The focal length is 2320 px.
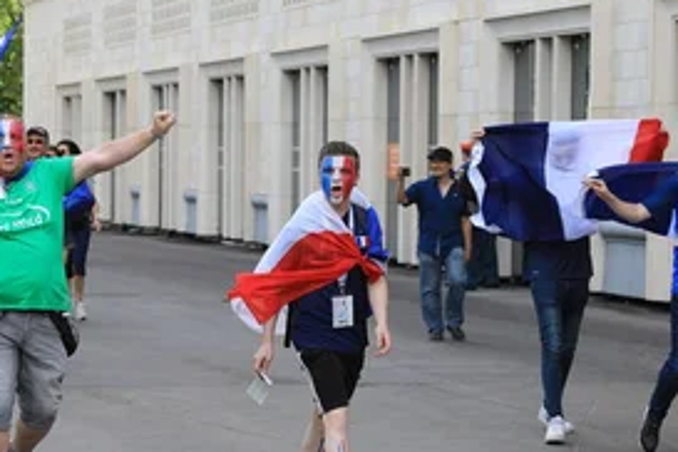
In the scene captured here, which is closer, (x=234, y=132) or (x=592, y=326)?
(x=592, y=326)

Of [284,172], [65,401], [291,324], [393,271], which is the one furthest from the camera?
[284,172]

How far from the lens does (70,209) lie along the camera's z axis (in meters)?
21.6

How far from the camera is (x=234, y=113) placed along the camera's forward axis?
4148cm

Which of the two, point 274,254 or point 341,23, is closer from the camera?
point 274,254

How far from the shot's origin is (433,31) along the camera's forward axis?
31226 mm

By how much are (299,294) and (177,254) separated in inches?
1117

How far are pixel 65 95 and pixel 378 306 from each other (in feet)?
150

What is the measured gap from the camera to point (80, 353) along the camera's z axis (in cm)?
1849

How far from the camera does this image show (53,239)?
10.2 metres

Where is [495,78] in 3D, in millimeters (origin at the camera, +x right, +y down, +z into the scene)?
(1950, -1842, 28911)

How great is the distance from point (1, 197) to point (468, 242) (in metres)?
11.3

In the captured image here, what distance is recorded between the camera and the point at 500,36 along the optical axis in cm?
2888

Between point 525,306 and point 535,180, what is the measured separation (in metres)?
11.2

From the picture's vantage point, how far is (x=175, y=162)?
45.8 meters

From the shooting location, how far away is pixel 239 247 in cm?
4099

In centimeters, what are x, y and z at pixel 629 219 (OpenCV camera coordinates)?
(160, -3, 1279)

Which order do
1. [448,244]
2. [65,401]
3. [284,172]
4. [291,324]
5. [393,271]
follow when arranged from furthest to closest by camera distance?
1. [284,172]
2. [393,271]
3. [448,244]
4. [65,401]
5. [291,324]

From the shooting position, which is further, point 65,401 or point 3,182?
point 65,401

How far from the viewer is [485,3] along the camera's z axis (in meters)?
29.2

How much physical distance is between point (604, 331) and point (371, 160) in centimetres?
1248

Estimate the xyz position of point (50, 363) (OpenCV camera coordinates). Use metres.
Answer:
(-1.27, 0.61, 10.20)

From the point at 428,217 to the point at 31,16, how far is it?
39.5 m
